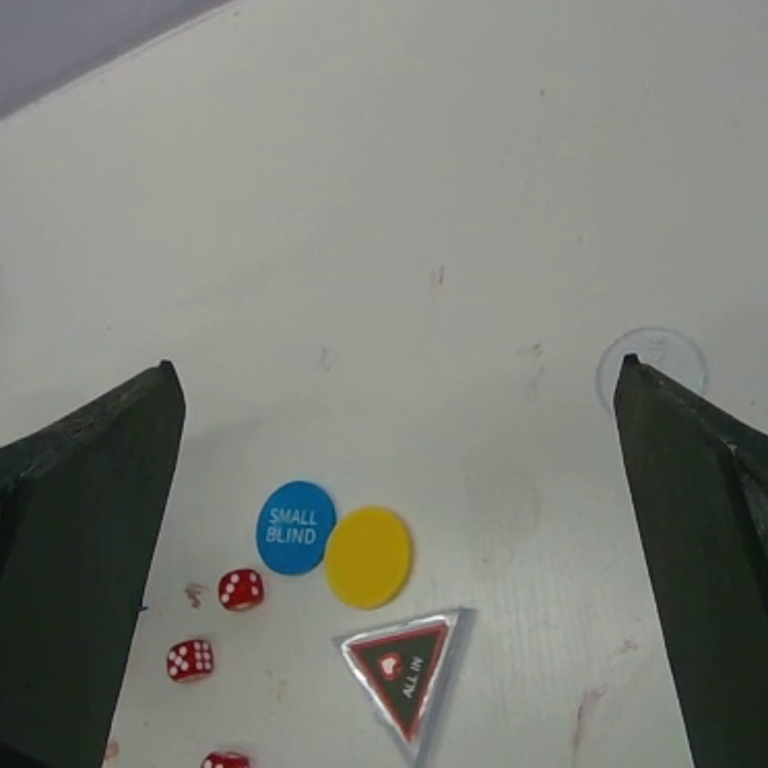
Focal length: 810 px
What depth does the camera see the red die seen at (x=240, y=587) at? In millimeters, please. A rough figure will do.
435 mm

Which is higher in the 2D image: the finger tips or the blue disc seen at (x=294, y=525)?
The finger tips

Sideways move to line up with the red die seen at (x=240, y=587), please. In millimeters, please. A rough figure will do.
96 mm to the left

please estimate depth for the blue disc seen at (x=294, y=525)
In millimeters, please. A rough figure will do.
440 mm

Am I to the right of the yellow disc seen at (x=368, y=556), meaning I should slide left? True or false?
True

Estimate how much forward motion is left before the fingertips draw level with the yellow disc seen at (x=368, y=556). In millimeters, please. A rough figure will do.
76 mm

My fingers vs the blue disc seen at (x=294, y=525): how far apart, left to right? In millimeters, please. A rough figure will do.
67 mm to the left

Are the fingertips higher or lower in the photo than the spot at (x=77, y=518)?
Higher

